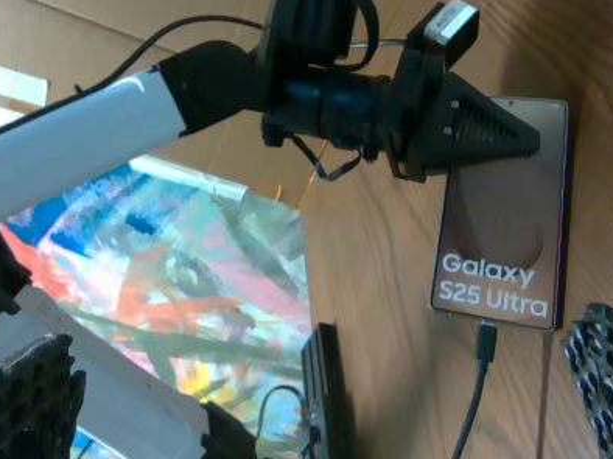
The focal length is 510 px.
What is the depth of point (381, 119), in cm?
34.8
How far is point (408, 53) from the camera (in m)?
0.346
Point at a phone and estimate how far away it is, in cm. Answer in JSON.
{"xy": [503, 231], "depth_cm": 33.9}
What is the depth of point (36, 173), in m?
0.337
